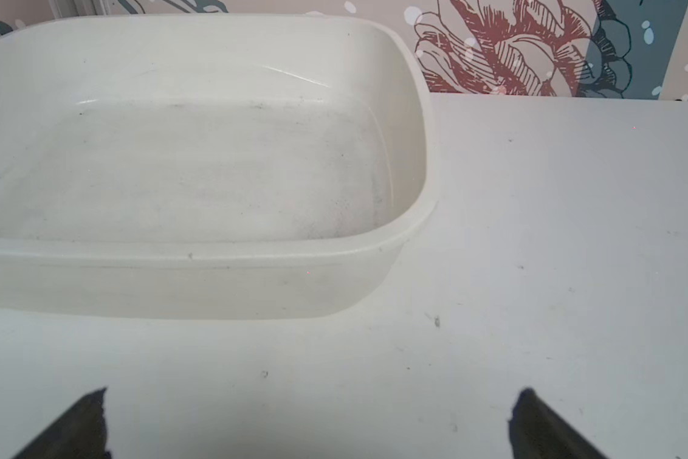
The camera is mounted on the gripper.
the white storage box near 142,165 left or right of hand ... left
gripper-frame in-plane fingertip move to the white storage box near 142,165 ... 140 millimetres to the left, 61 millimetres down
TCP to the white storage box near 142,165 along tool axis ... 253 millimetres
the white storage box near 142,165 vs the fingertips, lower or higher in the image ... higher
